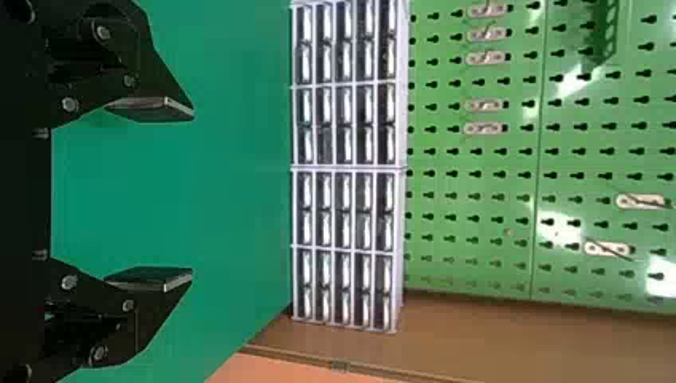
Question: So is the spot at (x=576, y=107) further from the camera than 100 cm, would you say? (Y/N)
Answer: N.

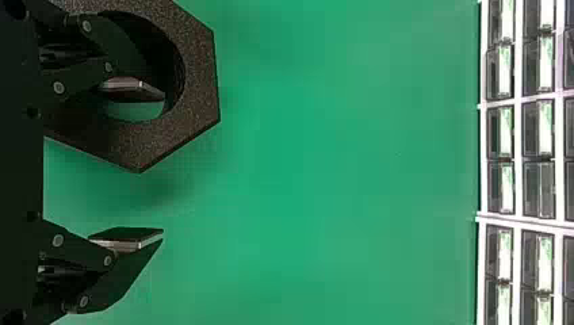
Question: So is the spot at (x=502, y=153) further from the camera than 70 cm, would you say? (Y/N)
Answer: N.

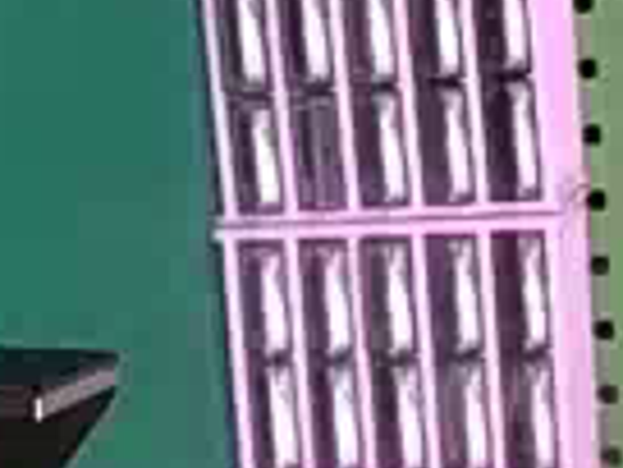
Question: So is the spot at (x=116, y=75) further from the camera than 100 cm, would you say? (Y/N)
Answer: N.

